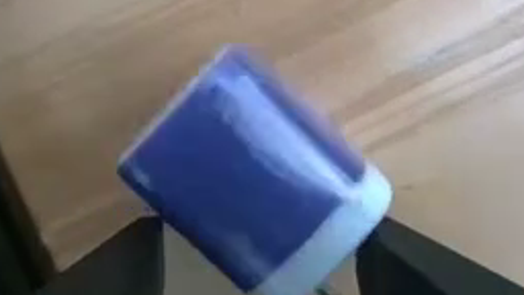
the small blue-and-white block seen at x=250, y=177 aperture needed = 1.3in.
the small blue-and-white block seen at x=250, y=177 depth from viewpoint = 3.5in.
